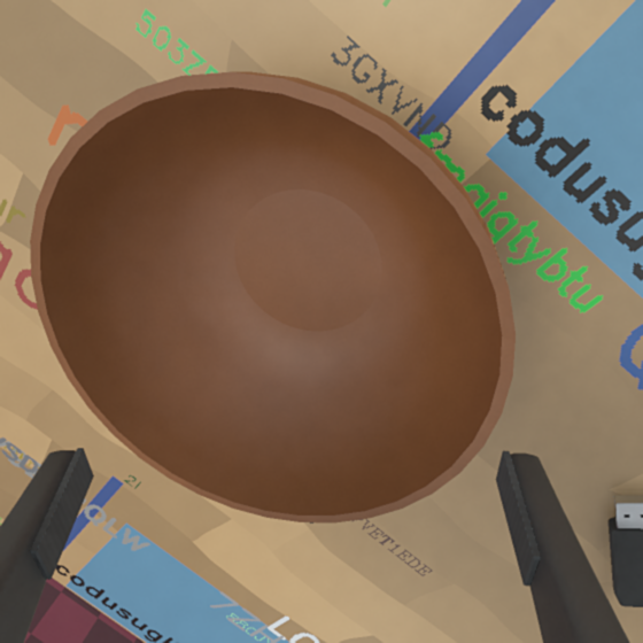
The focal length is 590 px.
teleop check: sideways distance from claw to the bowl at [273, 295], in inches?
left 0.5 in
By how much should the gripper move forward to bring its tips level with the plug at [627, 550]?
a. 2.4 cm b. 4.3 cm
b
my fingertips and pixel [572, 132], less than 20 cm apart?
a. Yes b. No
a
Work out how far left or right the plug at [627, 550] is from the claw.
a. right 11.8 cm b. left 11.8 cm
a
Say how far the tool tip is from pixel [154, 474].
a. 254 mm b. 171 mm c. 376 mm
b
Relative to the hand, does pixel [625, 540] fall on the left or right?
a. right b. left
a
